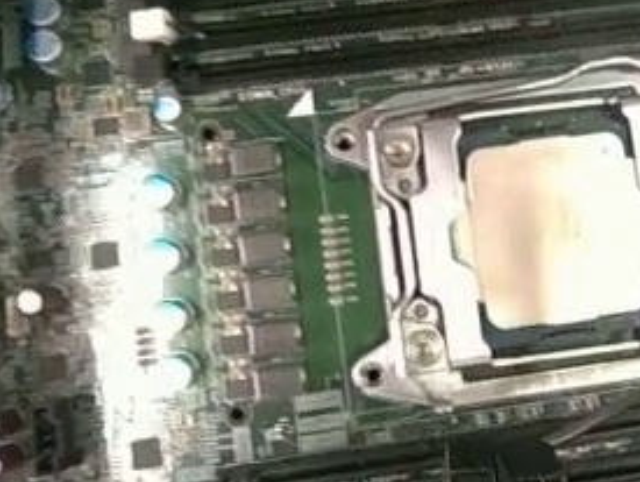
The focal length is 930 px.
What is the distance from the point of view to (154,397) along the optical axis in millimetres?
223

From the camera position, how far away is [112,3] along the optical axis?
22.8 cm

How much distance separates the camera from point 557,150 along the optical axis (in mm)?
213

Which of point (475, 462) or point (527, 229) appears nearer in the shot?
point (475, 462)

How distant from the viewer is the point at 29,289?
0.739 feet

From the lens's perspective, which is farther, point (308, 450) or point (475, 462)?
point (308, 450)

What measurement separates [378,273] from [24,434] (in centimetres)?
8.5

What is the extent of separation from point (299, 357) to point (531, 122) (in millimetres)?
78

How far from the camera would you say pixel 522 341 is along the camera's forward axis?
8.51 inches

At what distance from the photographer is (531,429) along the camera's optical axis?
0.710 ft

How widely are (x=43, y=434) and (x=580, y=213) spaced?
0.425ft

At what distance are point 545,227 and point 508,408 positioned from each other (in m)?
0.04

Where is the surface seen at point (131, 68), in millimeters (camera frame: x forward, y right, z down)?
(227, -45, -42)

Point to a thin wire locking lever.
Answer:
(599, 66)

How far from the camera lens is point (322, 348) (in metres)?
0.22

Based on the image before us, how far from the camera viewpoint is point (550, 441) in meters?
0.22

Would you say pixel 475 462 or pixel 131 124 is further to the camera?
pixel 131 124

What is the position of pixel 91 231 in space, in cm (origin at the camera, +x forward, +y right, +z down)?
(22.6, -5.3, -0.3)
